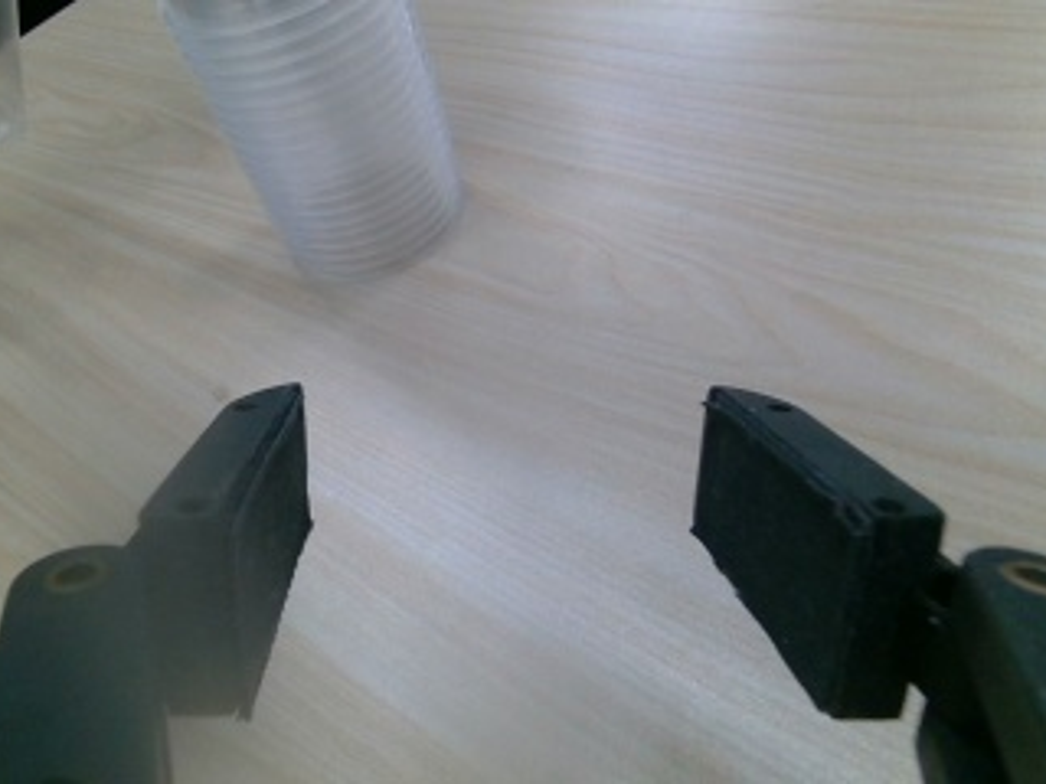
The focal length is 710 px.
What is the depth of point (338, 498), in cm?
19.6
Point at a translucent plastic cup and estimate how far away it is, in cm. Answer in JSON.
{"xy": [312, 70], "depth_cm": 19.6}
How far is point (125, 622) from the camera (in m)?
0.06
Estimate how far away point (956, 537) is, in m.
0.15
